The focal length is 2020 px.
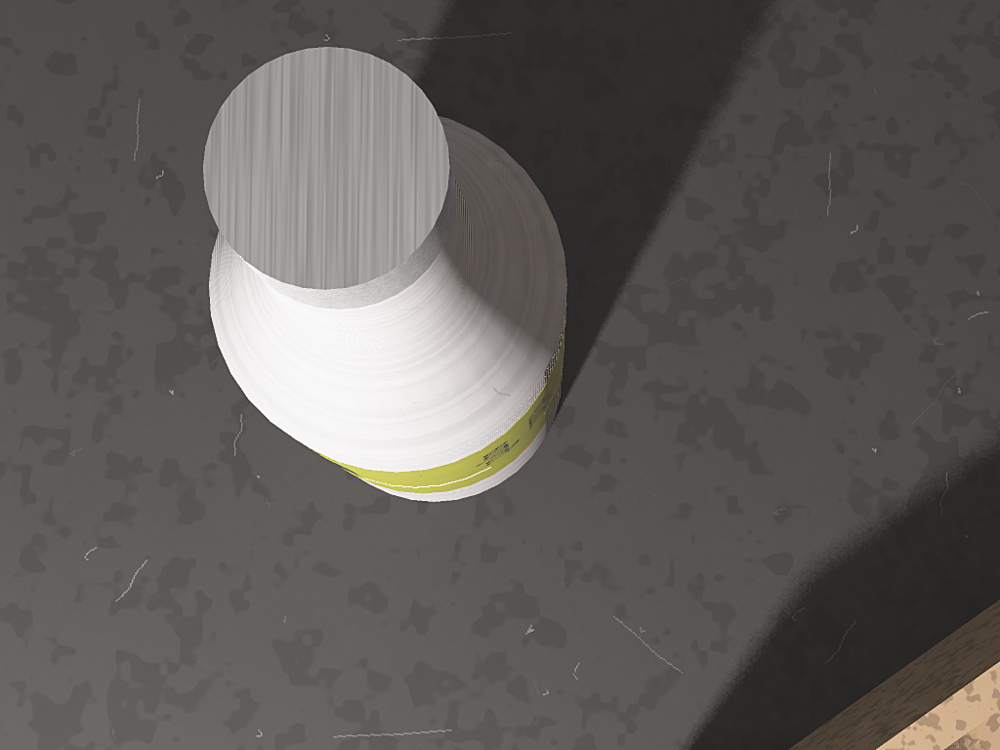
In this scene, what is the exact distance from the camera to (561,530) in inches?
18.49

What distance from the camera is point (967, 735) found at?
459 millimetres

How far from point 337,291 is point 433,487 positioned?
6.72 inches

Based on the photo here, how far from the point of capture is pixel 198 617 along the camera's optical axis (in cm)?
47.0

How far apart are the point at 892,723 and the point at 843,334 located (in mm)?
105

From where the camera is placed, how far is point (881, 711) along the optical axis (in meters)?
0.427

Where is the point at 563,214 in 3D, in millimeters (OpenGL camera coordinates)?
(15, 38, -478)

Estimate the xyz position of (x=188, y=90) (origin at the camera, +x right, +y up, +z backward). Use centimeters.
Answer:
(-7.5, 6.8, -48.3)

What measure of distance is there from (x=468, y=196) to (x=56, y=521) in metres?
0.208

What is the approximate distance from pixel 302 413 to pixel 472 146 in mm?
51

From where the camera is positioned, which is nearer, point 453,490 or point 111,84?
point 453,490

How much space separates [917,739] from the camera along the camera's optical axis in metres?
0.389

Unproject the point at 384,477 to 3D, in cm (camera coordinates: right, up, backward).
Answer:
(-2.2, -1.9, -37.6)

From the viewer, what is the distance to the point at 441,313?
0.293 metres

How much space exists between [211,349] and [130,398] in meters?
0.022

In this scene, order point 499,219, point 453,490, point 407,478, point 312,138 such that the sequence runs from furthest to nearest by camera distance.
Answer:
1. point 453,490
2. point 407,478
3. point 499,219
4. point 312,138

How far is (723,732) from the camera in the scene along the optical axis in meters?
0.464

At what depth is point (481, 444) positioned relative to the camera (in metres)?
0.349

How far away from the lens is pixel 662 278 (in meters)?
0.475

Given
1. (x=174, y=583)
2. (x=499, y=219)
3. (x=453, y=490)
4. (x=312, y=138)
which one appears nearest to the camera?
(x=312, y=138)

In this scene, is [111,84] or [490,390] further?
[111,84]

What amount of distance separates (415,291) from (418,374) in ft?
0.129
